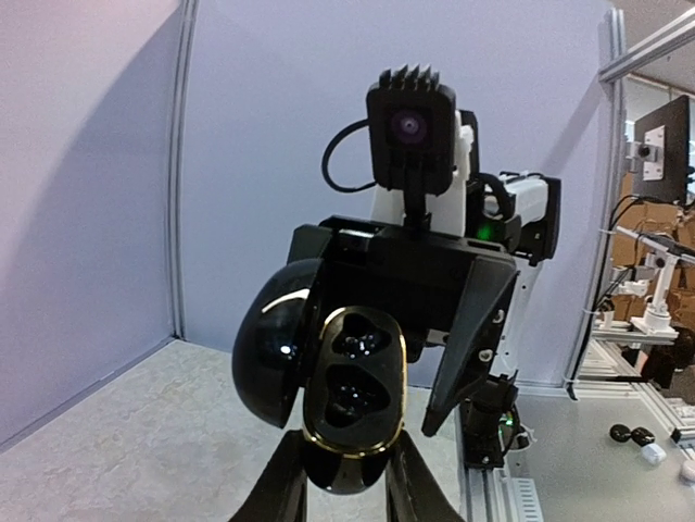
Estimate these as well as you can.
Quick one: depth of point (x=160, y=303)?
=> 0.880 m
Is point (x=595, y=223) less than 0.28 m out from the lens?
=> nope
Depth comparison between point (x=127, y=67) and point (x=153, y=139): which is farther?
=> point (x=153, y=139)
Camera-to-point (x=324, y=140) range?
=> 0.778 m
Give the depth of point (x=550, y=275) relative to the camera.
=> 0.725 m
